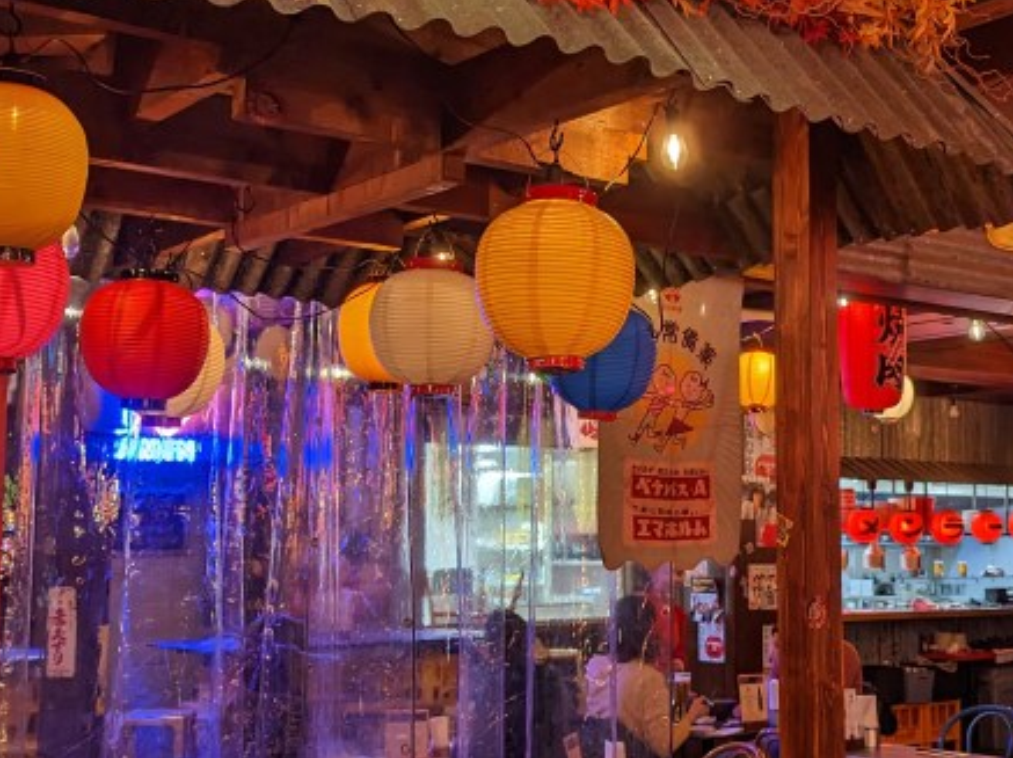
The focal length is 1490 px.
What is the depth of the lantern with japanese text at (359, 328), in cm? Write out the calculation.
Opposite edges: (358, 286), (376, 386)
True span ≈ 32.0 cm
Apparent span = √((376 − 358)² + (386 − 286)²) = 102 px
Depth = focal length × true span / apparent span = 1490 × 32.0 / 102 = 467.5 cm
